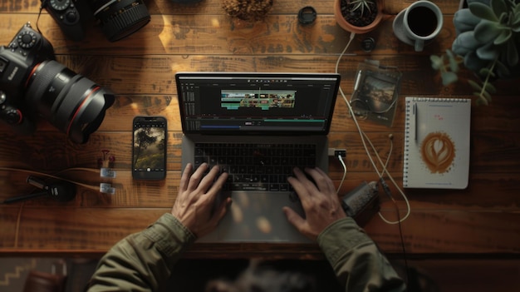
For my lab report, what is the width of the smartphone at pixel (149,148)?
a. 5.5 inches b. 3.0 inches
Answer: b
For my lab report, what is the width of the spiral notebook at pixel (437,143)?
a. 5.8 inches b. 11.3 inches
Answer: a
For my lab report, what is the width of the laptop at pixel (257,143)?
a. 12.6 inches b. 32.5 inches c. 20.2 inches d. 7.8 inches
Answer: a
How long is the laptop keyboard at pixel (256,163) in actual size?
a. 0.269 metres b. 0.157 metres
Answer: a
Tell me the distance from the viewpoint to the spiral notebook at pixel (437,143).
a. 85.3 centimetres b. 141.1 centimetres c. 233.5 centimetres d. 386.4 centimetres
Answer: b
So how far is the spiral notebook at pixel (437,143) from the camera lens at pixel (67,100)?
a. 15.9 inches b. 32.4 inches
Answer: b
